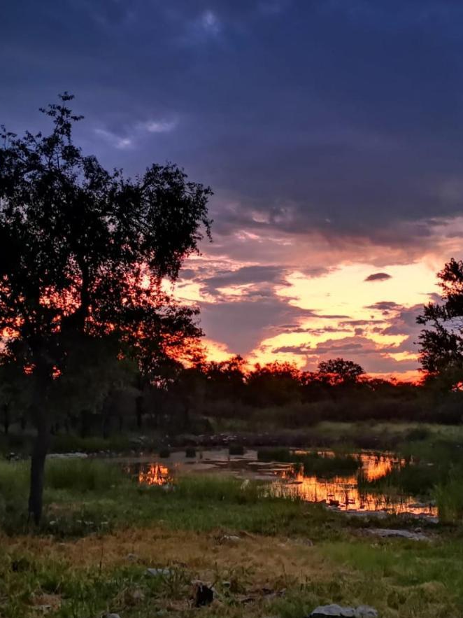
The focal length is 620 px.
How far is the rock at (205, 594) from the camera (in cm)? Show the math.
Endpoints: (202, 582), (202, 606)
Actual size ≈ 33.2 cm
Size in the image = 606 - 582 = 24 px
Distance from the camera = focal length × actual size / size in the image = 620 × 33.2 / 24 = 857.7 cm
